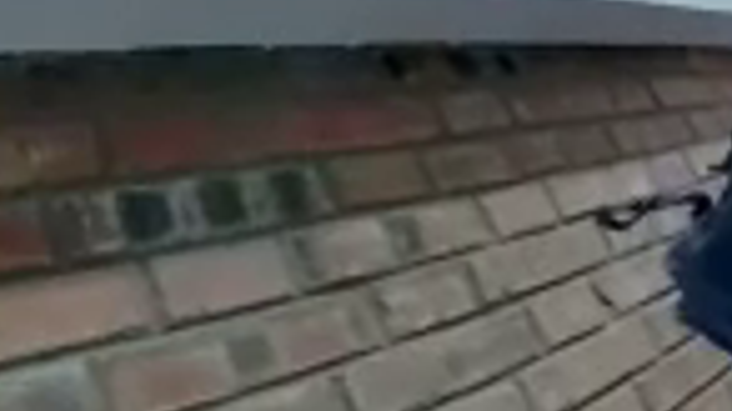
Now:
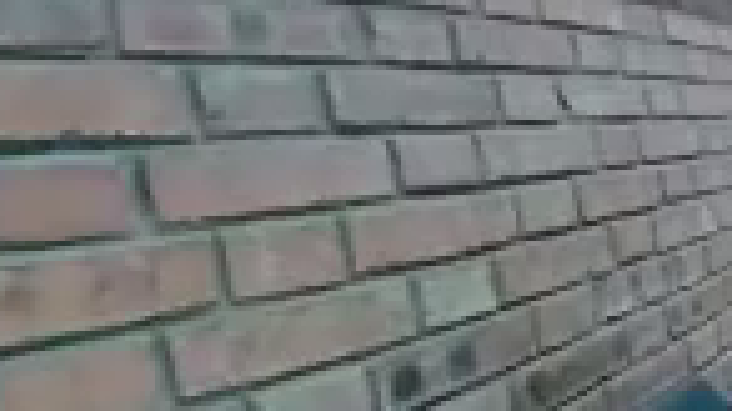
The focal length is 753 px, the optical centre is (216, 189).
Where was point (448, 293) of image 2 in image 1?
out of view
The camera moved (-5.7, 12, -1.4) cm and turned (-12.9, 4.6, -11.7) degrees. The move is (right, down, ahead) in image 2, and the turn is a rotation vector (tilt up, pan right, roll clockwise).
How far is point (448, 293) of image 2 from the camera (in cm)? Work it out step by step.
In image 1: out of view, so can't triangulate
Depth by eye ≈ 64.9 cm
